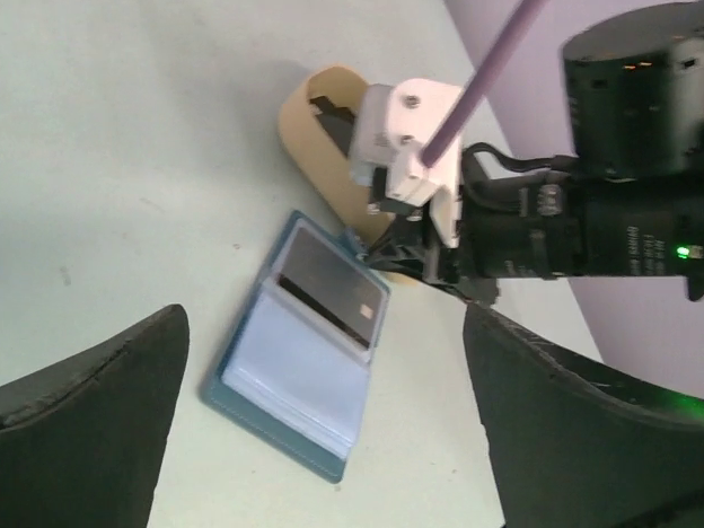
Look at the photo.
The approach-axis offset between the TCP and the wallet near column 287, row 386 is 4 cm.
To center on the wallet, the arm must translate left.
